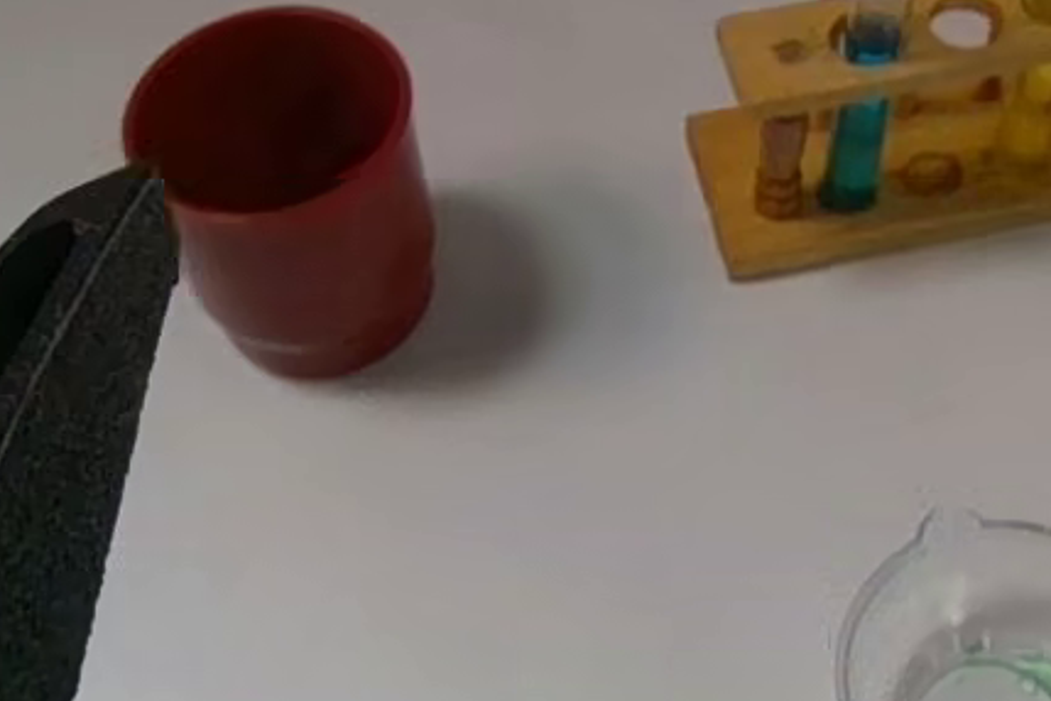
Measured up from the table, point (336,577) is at 0.0 cm.
